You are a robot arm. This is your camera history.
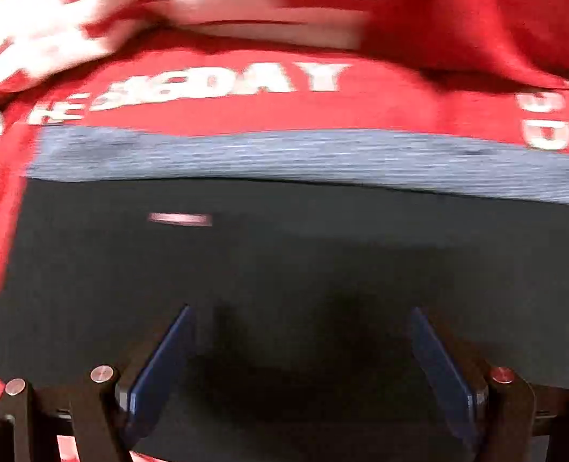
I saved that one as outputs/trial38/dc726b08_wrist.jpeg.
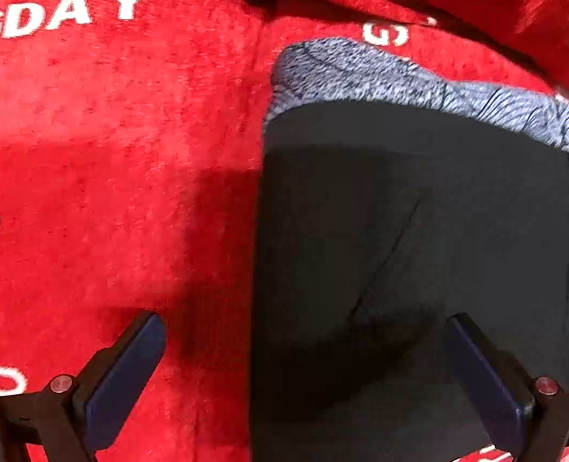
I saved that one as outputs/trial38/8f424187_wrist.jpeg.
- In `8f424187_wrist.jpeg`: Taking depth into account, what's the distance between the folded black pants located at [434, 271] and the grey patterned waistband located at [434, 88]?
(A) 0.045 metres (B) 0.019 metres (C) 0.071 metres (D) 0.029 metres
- (C)
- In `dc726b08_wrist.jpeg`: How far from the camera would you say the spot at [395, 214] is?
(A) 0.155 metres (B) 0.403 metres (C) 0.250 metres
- (A)
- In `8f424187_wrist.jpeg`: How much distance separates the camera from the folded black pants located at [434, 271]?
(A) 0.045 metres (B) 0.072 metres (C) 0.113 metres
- (C)
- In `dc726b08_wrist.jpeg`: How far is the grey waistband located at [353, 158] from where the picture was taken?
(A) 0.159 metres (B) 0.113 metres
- (A)
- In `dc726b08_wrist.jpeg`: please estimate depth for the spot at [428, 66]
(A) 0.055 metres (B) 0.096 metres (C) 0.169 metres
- (C)
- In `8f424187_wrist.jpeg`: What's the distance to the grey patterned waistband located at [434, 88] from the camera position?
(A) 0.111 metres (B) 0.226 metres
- (A)
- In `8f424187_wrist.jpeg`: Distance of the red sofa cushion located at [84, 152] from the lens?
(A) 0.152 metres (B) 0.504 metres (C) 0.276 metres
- (A)
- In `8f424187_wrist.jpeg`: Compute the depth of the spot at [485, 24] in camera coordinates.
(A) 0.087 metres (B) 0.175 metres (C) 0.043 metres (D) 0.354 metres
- (B)
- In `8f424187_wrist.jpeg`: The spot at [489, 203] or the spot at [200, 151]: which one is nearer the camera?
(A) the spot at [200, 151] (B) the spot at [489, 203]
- (B)
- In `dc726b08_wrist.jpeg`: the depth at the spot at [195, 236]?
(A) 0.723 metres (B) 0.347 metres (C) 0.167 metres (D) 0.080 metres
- (C)
